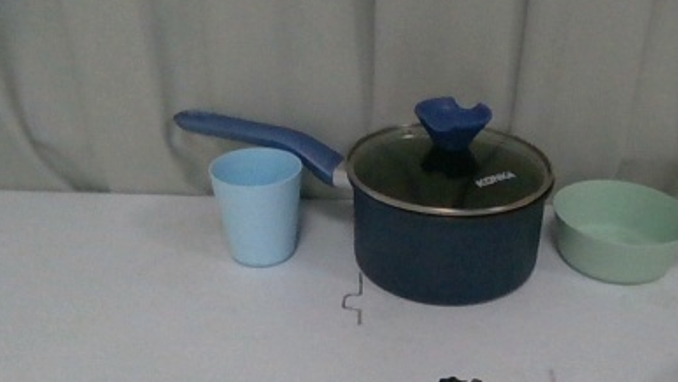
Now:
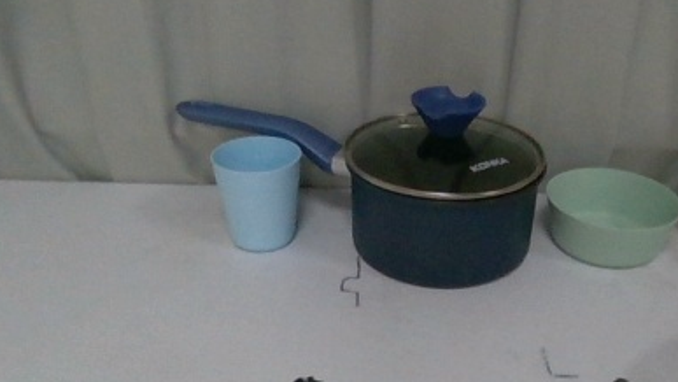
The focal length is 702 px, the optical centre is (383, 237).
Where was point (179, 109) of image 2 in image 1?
[177, 119]
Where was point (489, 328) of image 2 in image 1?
[495, 348]
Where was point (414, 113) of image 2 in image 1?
[417, 123]
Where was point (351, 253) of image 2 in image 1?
[353, 268]
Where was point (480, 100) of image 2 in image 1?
[486, 112]
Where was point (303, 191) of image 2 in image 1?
[305, 203]
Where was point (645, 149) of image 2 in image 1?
[654, 161]
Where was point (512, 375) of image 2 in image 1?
out of view
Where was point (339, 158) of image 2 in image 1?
[340, 171]
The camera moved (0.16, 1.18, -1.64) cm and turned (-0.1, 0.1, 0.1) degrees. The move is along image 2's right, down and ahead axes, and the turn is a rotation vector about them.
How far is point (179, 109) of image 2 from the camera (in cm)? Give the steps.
Match in image 1: (177, 119)
Lens distortion: small
Without the rotation = (177, 119) rotated by (0.1, -0.1, -0.1) degrees = (175, 118)
Shift in y = 118 - 109 = 9 px, too small to triangulate
Depth by eye ~ 65.6 cm
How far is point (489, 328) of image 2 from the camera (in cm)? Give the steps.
Match in image 1: (495, 348)
Lens distortion: small
Without the rotation = (495, 348) rotated by (0.1, -0.1, -0.1) degrees = (494, 347)
Shift in y = 347 - 328 = 19 px
Pixels from centre = 347 - 237 = 110 px
Depth = (focal length * move down - pixels from centre * move ahead) / shift = (702 * 1.18 - 110 * (-1.64)) / 19 = (828.36 - (-180.4)) / 19 = 1008.76 / 19 = 53.1 cm
